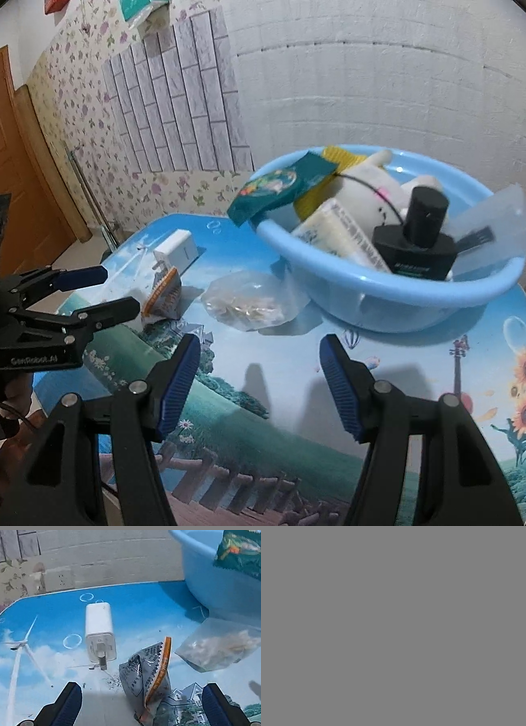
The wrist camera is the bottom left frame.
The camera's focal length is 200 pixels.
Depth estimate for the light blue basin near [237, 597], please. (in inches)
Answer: Maybe 7.3in.
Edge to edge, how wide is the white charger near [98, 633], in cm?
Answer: It's about 2.5cm across.
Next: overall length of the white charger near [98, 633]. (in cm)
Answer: My estimate is 6.6cm.
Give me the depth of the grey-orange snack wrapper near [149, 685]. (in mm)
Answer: Roughly 140mm from the viewpoint.
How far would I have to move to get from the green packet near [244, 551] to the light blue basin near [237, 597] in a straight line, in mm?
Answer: Around 54mm, point to point.
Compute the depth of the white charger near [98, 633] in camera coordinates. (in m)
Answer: It's 0.164m away.
